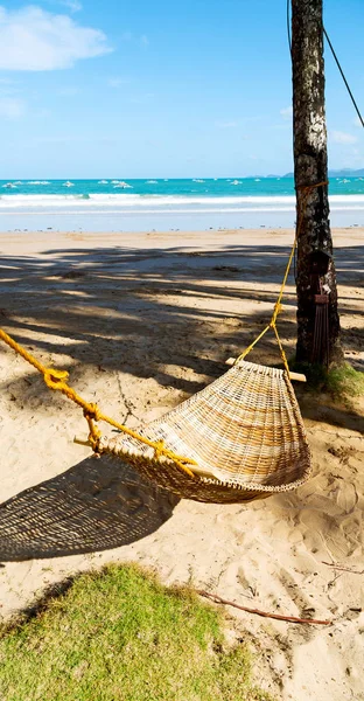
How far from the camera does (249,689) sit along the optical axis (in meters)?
2.31

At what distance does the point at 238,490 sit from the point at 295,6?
372 cm

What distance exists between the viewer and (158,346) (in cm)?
611

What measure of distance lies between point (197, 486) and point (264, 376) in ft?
5.49

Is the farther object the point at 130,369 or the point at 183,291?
the point at 183,291

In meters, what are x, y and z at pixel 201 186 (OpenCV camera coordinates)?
(2.05, -17.42, 59.44)

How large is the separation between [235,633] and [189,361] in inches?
132

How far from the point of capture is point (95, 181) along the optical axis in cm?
7400

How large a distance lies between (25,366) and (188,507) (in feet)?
8.66

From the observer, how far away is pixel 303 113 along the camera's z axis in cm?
441

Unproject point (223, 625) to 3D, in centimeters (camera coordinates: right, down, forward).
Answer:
(20, 129, 263)

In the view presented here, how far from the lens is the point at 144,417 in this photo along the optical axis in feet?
15.3

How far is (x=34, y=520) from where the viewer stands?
3467mm

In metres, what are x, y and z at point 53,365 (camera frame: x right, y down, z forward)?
(-1.28, 0.14, 5.55)

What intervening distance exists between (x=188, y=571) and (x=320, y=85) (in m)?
3.69

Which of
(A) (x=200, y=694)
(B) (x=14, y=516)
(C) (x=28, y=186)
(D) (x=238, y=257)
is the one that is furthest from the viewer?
(C) (x=28, y=186)

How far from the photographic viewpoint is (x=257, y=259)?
12.5 metres

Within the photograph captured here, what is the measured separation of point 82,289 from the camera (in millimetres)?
8930

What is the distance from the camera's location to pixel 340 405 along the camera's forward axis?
471 centimetres

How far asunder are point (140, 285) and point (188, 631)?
717 centimetres

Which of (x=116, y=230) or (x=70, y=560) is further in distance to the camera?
(x=116, y=230)

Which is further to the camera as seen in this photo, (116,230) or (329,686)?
(116,230)

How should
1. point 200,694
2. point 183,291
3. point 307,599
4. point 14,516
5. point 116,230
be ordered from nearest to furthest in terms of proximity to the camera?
point 200,694 < point 307,599 < point 14,516 < point 183,291 < point 116,230
